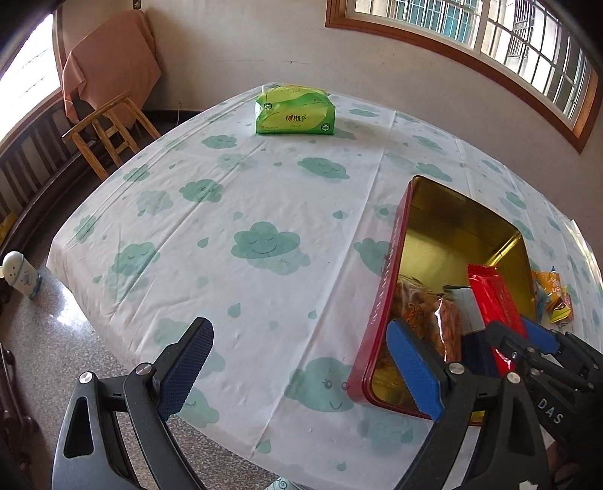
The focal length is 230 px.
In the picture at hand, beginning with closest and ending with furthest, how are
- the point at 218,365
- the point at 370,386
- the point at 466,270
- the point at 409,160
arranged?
the point at 370,386
the point at 218,365
the point at 466,270
the point at 409,160

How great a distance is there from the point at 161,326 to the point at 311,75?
4.513 feet

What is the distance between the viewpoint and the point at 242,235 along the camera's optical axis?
232 millimetres

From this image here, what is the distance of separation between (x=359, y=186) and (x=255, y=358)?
235 millimetres

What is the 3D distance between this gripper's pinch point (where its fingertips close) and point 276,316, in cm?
6.2

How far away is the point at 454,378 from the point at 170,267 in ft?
0.783

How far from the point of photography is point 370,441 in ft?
0.427

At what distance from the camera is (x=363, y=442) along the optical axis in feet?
0.426

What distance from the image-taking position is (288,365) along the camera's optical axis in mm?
165

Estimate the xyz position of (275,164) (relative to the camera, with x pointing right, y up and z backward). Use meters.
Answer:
(-0.033, 0.126, -0.302)

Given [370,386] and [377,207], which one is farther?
[377,207]

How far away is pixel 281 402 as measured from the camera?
14.8cm

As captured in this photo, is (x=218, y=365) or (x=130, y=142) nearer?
(x=218, y=365)

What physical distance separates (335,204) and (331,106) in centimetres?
19.2

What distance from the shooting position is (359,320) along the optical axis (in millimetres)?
187

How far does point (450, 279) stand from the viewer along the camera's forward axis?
212 mm

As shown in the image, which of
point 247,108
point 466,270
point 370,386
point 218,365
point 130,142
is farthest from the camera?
point 130,142

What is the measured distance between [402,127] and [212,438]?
588 mm

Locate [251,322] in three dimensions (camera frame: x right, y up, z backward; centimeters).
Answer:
(-4.0, -5.5, -18.3)

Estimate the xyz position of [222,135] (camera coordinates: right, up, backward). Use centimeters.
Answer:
(-13.6, 21.1, -35.1)

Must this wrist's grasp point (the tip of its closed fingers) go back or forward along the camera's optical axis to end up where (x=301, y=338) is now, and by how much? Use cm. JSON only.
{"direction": "forward", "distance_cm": 4.7}

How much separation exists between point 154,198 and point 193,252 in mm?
123

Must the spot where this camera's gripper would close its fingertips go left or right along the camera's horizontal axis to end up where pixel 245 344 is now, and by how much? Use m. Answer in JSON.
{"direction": "left", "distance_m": 0.043}

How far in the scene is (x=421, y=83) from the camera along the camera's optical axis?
30.75 inches

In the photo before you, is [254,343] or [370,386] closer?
[370,386]

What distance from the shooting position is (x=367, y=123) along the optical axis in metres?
0.405

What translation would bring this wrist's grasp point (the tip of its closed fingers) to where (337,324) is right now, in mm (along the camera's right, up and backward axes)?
(32, -22, -55)
